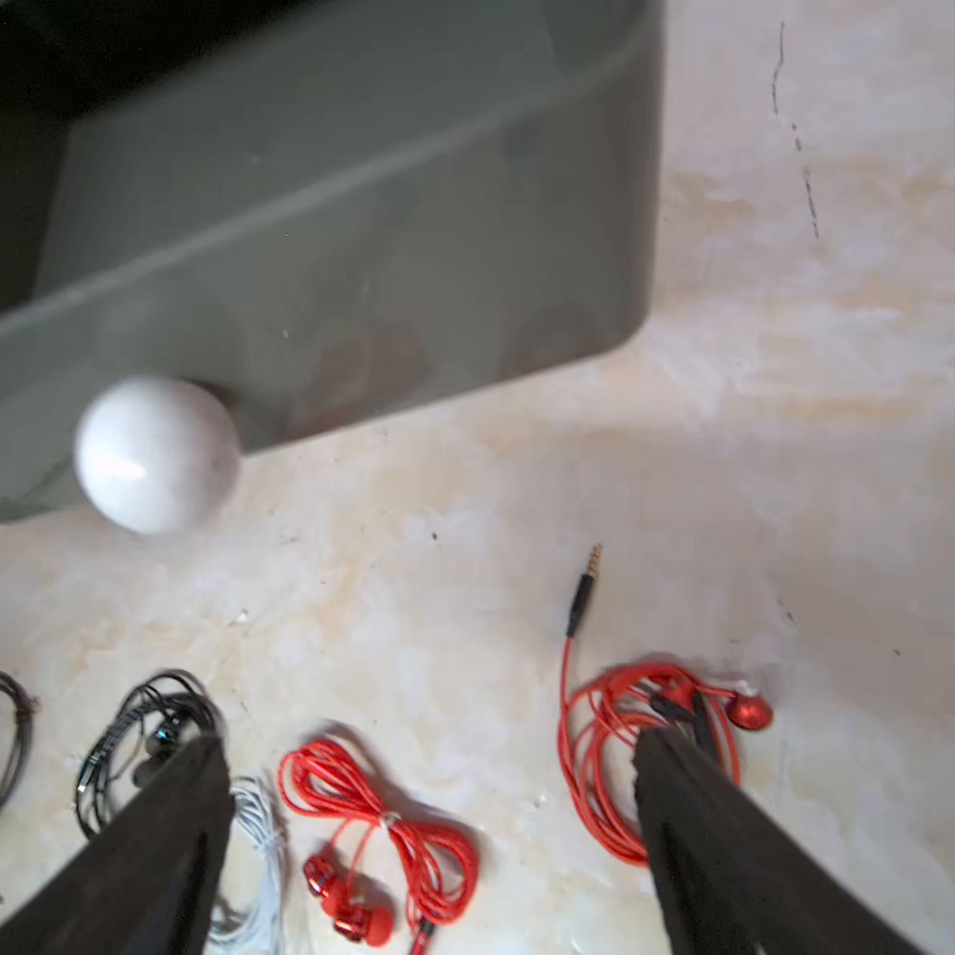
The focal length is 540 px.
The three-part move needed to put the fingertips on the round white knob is 4.9 centimeters to the left, 4.9 centimeters up and 2.2 centimeters forward.
